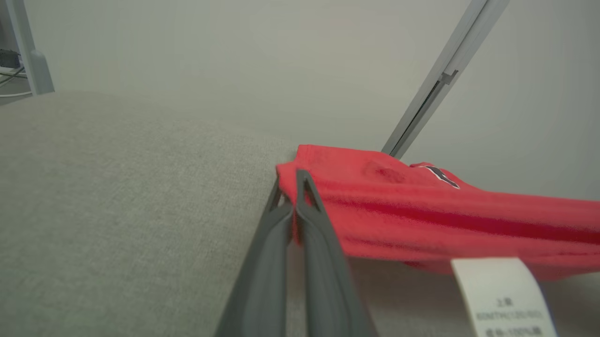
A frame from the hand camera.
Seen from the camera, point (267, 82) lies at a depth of 22.4in.
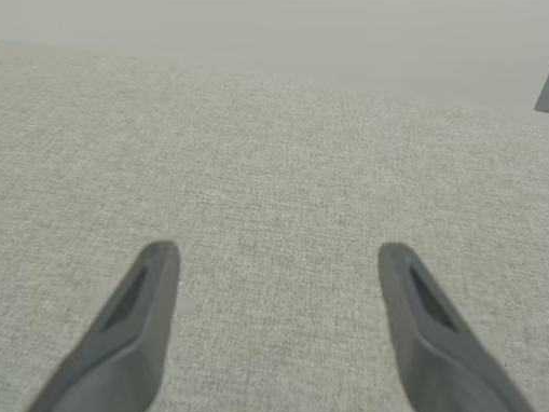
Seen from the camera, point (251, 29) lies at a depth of 26.9in.
